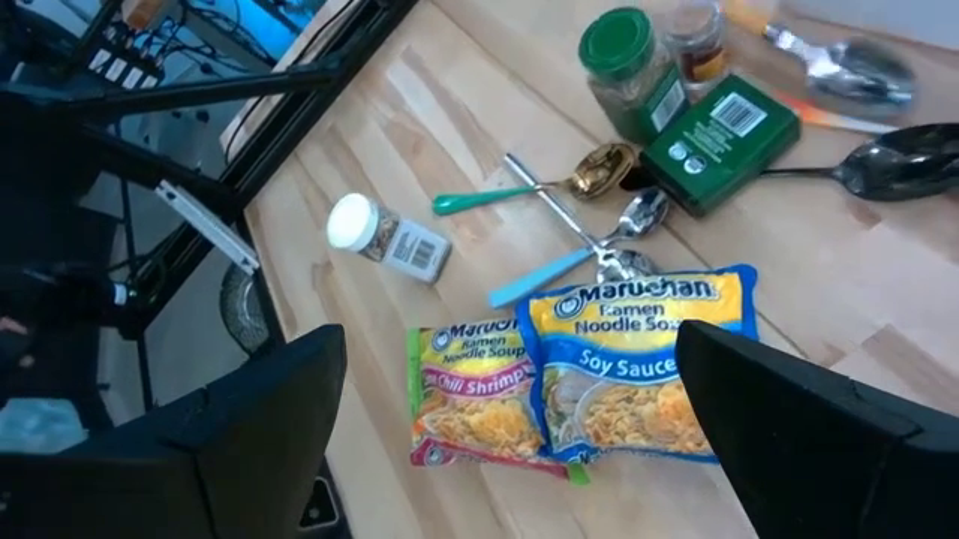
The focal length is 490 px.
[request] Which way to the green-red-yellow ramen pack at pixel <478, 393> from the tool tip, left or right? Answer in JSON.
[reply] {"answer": "left"}
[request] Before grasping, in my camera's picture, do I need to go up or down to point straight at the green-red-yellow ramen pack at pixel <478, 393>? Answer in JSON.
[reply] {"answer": "down"}
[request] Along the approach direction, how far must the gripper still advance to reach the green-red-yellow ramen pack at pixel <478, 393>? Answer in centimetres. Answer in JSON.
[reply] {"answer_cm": 18.7}
